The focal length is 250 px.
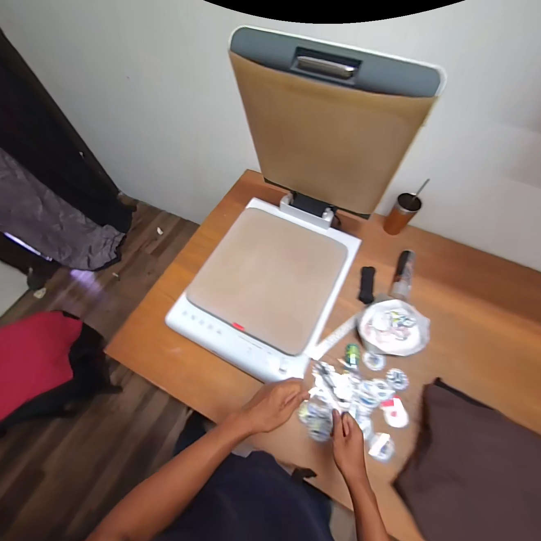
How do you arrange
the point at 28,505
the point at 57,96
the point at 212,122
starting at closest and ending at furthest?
1. the point at 28,505
2. the point at 57,96
3. the point at 212,122

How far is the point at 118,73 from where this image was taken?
5.449 feet

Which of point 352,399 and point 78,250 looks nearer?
point 352,399

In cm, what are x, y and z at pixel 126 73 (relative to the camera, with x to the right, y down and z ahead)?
(-96.5, -131.9, 166.9)

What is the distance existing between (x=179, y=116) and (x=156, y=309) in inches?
70.34

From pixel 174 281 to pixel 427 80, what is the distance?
2.686 ft

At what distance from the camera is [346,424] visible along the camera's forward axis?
1.827 ft

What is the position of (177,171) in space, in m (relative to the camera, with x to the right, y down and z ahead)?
(-0.823, -0.877, 2.204)

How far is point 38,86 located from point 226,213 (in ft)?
4.979

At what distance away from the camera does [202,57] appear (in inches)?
69.47

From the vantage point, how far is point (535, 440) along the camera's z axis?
659mm

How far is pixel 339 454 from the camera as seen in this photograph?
0.519m

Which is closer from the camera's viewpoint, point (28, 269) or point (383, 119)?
point (383, 119)

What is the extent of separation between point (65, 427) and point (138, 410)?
0.386 m

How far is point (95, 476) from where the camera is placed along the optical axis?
1291 millimetres

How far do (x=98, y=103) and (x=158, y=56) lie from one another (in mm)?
524

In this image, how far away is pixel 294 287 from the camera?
29.72 inches

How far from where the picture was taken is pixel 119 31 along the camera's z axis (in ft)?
5.069

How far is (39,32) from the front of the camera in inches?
53.15

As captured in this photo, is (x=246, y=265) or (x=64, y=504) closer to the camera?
(x=246, y=265)

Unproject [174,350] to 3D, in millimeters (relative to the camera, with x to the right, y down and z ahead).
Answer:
(-298, 249, 779)

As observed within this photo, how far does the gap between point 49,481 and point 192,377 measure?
1320 millimetres

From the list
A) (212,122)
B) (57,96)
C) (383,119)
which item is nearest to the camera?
(383,119)
